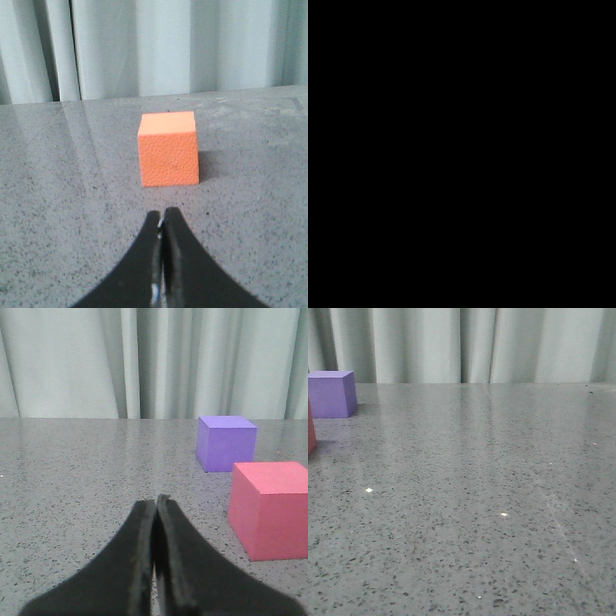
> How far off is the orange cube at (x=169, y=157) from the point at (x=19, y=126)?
34.2 centimeters.
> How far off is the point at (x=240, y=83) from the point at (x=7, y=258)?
56.3 centimeters.
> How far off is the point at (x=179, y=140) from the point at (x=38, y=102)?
46.6 centimeters.
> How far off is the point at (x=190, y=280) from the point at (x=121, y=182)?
28.5 centimeters.
